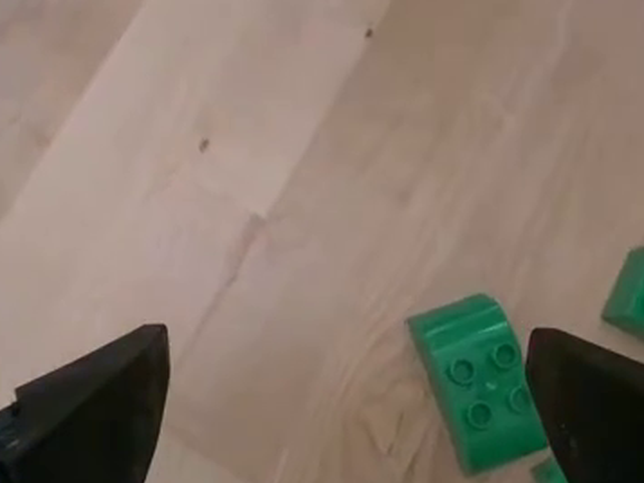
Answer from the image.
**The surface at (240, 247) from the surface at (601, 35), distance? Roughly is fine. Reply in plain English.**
It comes to 18 cm.

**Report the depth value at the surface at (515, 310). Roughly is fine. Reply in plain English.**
Approximately 24 cm.

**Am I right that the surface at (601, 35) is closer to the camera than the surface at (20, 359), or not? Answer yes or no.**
no

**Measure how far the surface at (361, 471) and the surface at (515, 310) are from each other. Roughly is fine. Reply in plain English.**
I'd say 9 cm.

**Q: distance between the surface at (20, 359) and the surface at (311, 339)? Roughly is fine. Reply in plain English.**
Straight line: 11 cm.

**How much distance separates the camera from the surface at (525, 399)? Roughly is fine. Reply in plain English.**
It's 21 cm away.

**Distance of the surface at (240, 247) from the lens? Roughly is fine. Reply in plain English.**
Approximately 23 cm.

